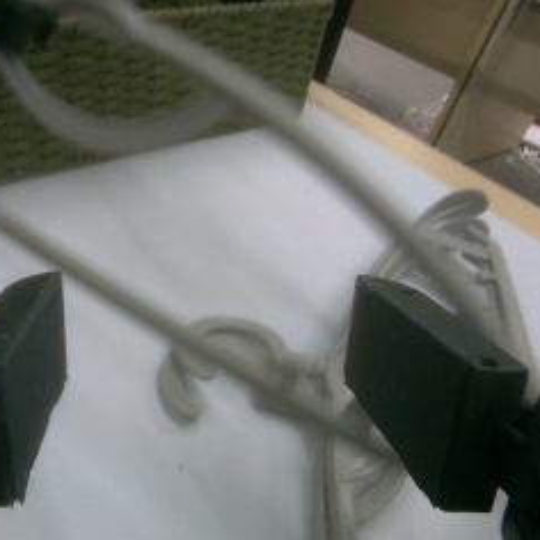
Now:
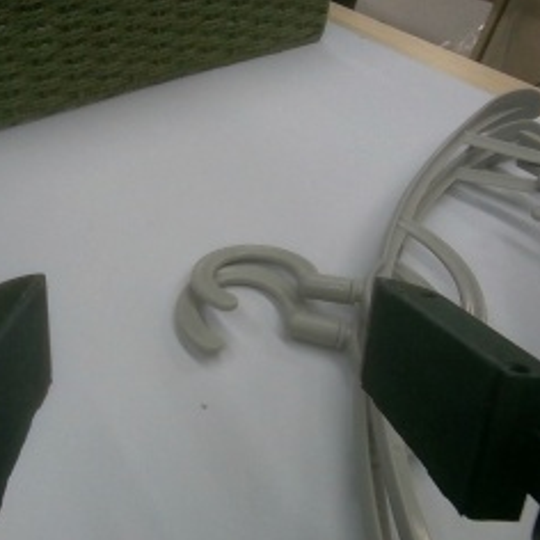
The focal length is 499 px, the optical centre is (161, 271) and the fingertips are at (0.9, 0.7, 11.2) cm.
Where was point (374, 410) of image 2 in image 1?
[331, 470]
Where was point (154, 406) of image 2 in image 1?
[137, 466]
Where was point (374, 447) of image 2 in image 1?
[328, 514]
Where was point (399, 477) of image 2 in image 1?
out of view
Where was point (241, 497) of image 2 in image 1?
out of view
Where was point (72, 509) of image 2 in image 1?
out of view
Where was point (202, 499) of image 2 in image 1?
out of view
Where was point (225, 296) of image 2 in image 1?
[205, 364]
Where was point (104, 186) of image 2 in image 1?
[96, 249]
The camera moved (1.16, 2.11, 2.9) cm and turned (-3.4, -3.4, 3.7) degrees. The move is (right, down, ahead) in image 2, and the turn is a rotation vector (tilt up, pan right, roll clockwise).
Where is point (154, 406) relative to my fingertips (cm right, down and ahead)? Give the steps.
Same point in image 1: (137, 466)
Lens distortion: small
Without the rotation = (137, 466) rotated by (3.4, 3.4, -3.7) degrees = (178, 433)
Disparity in y = 433 - 406 = 27 px
Pixels from centre = 433 - 271 = 162 px
Depth = (focal length * move down - pixels from centre * move ahead) / disparity = (499 * 2.11 - 162 * 2.9) / 27 = (1052.89 - 469.8) / 27 = 583.09 / 27 = 21.6 cm
Right of the camera = (x - centre x) * depth / focal length = (154 - 161) * 21.6 / 499 = -0.3 cm
Down from the camera = (y - centre y) * depth / focal length = (406 - 271) * 21.6 / 499 = 5.8 cm
From the fingertips = (right, down, depth) - fingertips = (-0.3, 5.8, 21.6) - (0.9, 0.7, 11.2) = (-1.2, 5.1, 10.4) cm
Between the fingers? no
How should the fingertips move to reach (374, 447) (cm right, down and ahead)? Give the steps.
Same point in image 1: (328, 514)
Lens distortion: small
Without the rotation = (328, 514) rotated by (3.4, 3.4, -3.7) degrees = (371, 471)
Disparity in y = 471 - 447 = 24 px
Pixels from centre = 471 - 271 = 200 px
Depth = (focal length * move down - pixels from centre * move ahead) / disparity = (499 * 2.11 - 200 * 2.9) / 24 = (1052.89 - 580) / 24 = 472.89 / 24 = 19.7 cm
Right of the camera = (x - centre x) * depth / focal length = (374 - 161) * 19.7 / 499 = 8.4 cm
Down from the camera = (y - centre y) * depth / focal length = (447 - 271) * 19.7 / 499 = 6.9 cm
From the fingertips = (right, down, depth) - fingertips = (8.4, 6.9, 19.7) - (0.9, 0.7, 11.2) = (7.5, 6.2, 8.5) cm
Between the fingers? no
